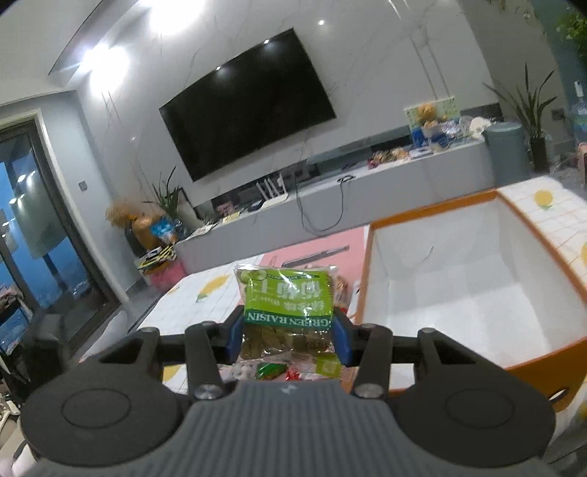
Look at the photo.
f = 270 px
Which is nearer to the camera, would you say: the surface at (179, 298) or the surface at (383, 155)? Answer in a sentence. Answer: The surface at (179, 298) is in front.
distance camera the surface at (98, 142)
(Unit: feet) Roughly is fine. Tell me briefly. Answer: 7 ft.
depth check: the surface at (243, 25) vs the surface at (92, 270), which is farther
Answer in a sentence. Answer: The more distant is the surface at (92, 270).
Judging from the image, how far is the surface at (186, 213) from the surface at (243, 25), in feet? Roughly is fine. Tell me briefly. Answer: Around 5 ft, point to point.
Is it the case that the surface at (186, 213) is closer to the camera than the surface at (230, 266)? Answer: no
What is the direct line distance between the surface at (179, 298) and the surface at (383, 155), in feet? Roughly is fine. Tell me briefly. Answer: Just about 5 ft.
